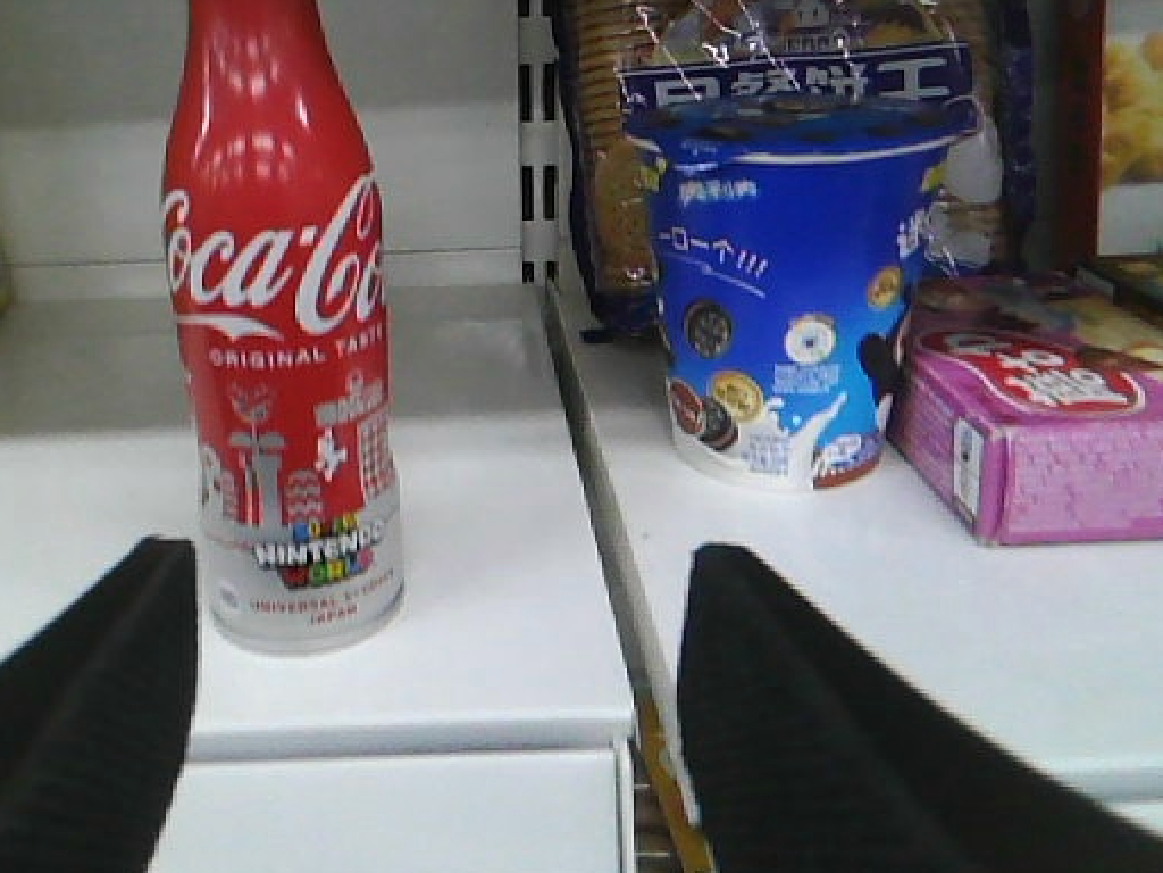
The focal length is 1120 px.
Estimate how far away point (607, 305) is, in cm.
47.9
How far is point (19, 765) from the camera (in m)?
0.074
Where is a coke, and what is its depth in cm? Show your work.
Pixel: (271, 194)
Edges: (165, 249), (381, 236)
Size in pixels = √((381 - 165)² + (249 - 236)²) = 216 px
True size ≈ 4.9 cm
Distance = focal length × true size / size in pixels = 1120 × 4.9 / 216 = 25.4 cm
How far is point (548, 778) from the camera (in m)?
0.248
